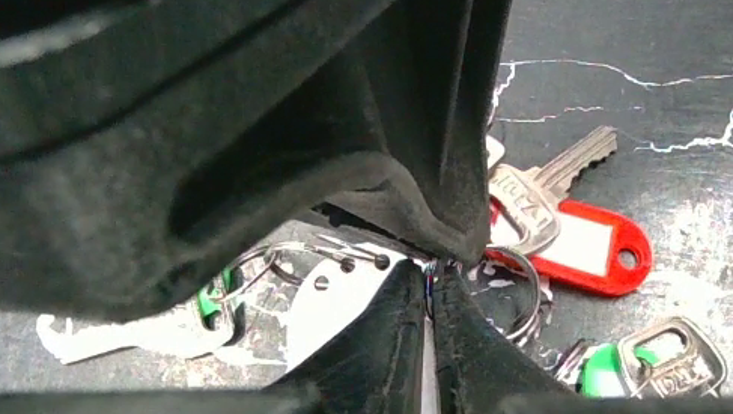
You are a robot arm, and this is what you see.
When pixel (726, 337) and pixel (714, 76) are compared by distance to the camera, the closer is pixel (726, 337).
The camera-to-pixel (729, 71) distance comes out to 17.6 centimeters.
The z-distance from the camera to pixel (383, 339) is 9.5 centimeters.
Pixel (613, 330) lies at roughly 15.9 centimeters from the camera.
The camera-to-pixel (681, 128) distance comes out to 17.4 centimeters.
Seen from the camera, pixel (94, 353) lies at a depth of 19.1 centimeters.
